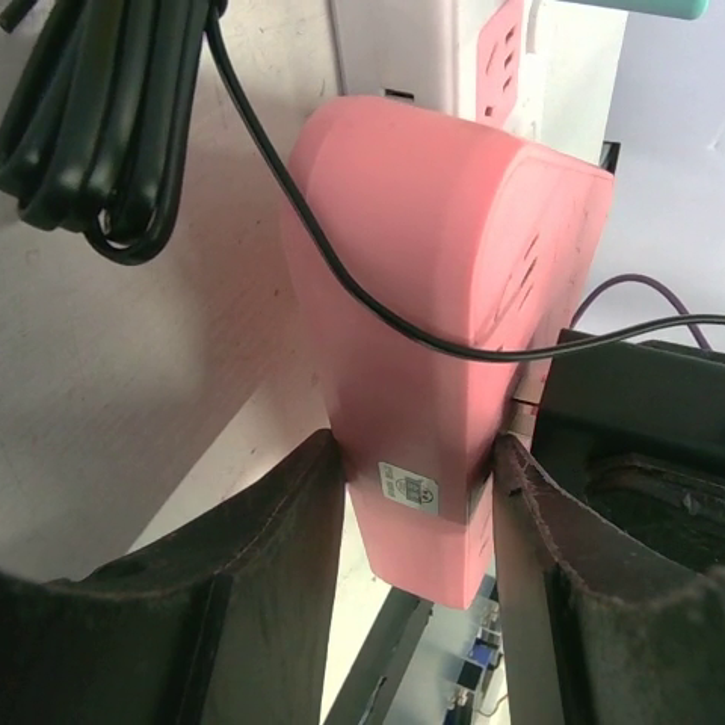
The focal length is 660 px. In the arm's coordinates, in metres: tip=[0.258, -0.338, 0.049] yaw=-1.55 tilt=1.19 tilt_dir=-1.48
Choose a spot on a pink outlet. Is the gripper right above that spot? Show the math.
Pink outlet: pixel (502, 30)
Going straight down, the gripper lands at: (259, 392)
Gap right in the picture ≈ 0.079 m
Gap up in the picture ≈ 0.062 m
Picture right, in the arm's axes = (cos(yaw), sin(yaw)) = (cos(-1.55), sin(-1.55)) = (0.021, -1.000)
Picture up, in the arm's axes = (-sin(yaw), cos(yaw)) = (1.000, 0.021)
Move = gap right × picture right + gap up × picture up = 0.079 × (0.021, -1.000) + 0.062 × (1.000, 0.021) = (0.064, -0.078) m
New position = tip + move = (0.258, -0.338) + (0.064, -0.078) = (0.322, -0.416) m
Length of the move = √(0.064² + (-0.078)²) = 0.101 m
Lined up (within 0.02 m)? 0.101 ≥ 0.02, so no
